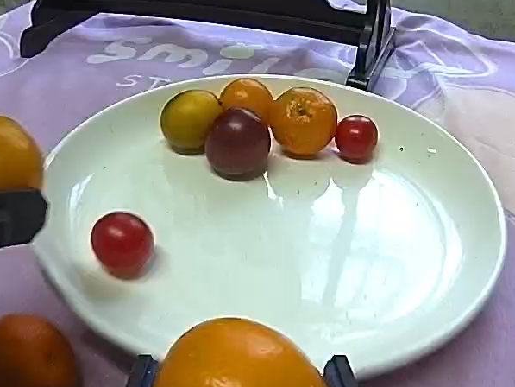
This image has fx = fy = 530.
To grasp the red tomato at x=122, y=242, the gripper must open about 31 millimeters.
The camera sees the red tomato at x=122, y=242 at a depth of 247 millimeters.
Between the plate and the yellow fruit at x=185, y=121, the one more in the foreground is the plate.
